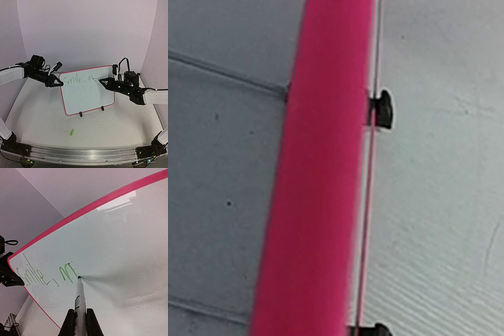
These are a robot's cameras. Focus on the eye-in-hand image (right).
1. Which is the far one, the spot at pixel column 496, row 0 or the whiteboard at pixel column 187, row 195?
the spot at pixel column 496, row 0
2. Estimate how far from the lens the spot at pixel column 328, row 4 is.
5.3 centimeters
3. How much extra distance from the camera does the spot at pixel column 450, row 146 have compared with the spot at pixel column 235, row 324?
12.3 centimeters
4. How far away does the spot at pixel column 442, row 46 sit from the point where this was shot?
47.9 centimeters
